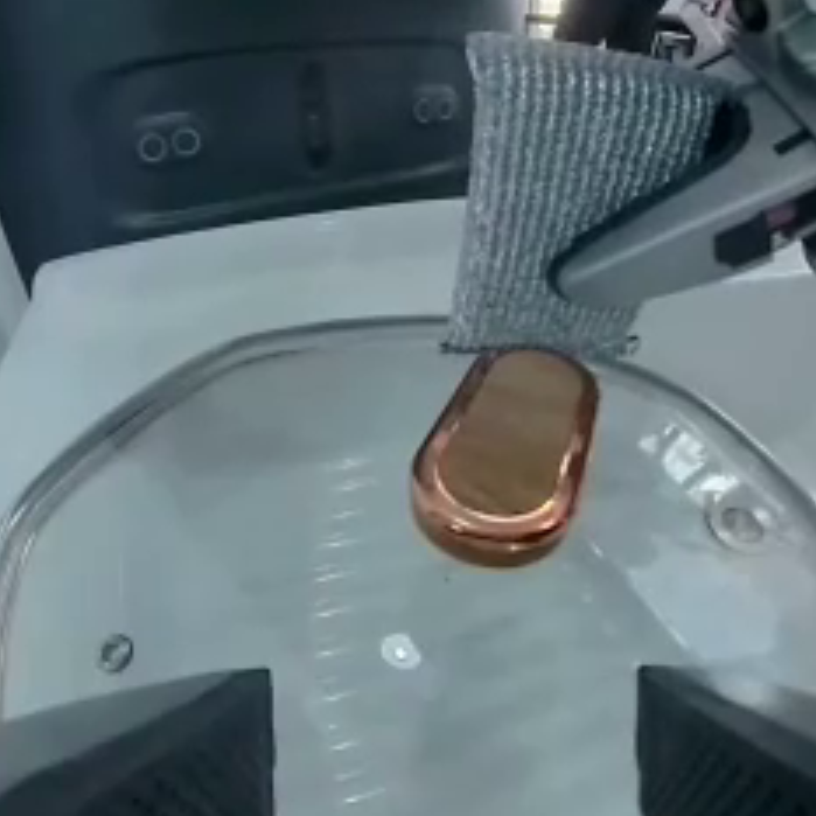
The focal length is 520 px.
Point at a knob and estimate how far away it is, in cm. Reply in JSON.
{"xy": [502, 457], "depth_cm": 11.8}
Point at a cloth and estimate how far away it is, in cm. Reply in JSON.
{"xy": [565, 194], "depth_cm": 17.7}
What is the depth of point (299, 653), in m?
0.172
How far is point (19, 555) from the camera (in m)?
0.145
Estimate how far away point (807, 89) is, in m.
0.139
